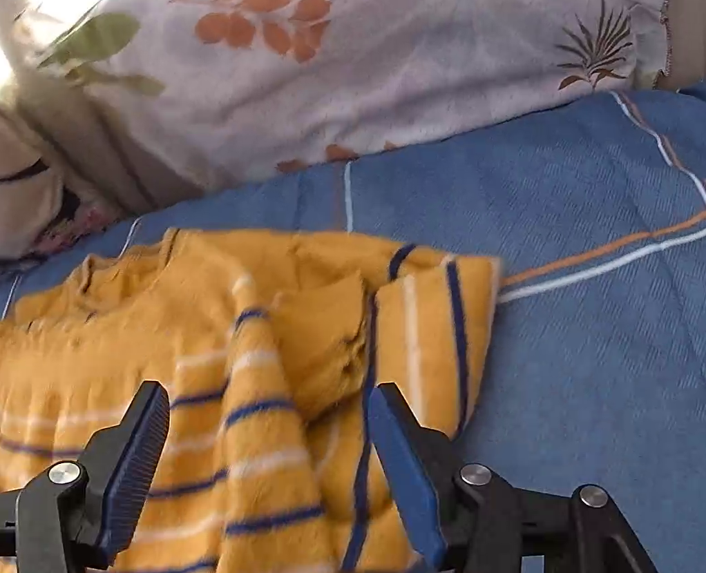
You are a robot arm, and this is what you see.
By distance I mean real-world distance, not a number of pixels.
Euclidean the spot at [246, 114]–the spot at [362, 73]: 0.09 m
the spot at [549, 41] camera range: 0.23 m
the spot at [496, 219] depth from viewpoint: 0.23 m
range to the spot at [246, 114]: 0.28 m
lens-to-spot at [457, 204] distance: 0.25 m
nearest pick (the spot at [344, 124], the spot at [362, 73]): the spot at [362, 73]
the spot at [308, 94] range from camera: 0.26 m
